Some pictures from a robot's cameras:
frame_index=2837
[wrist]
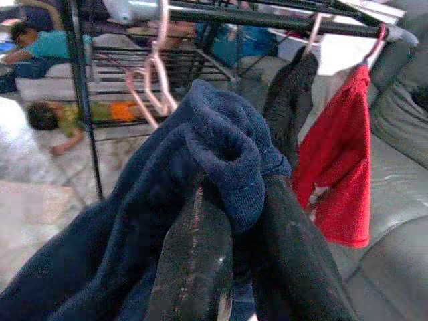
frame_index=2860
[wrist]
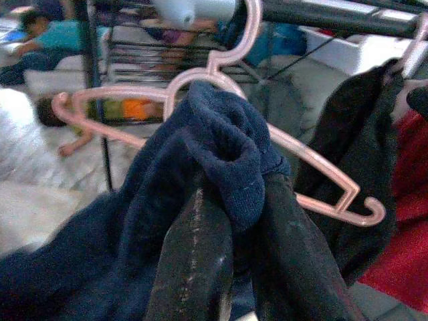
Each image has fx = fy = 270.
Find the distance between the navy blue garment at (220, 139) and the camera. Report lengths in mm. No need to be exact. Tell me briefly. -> About 73 mm.
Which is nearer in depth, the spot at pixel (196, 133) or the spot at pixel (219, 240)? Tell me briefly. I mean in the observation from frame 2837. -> The spot at pixel (219, 240).
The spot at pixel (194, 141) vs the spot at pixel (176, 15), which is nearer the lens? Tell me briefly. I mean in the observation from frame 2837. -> The spot at pixel (194, 141), it seems.
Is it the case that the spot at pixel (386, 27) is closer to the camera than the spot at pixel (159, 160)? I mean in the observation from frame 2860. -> no
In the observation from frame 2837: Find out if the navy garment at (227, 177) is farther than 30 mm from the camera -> yes
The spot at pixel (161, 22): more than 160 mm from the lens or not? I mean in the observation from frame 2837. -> yes
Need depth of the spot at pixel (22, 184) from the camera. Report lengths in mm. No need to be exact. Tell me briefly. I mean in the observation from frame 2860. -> About 1001 mm from the camera.
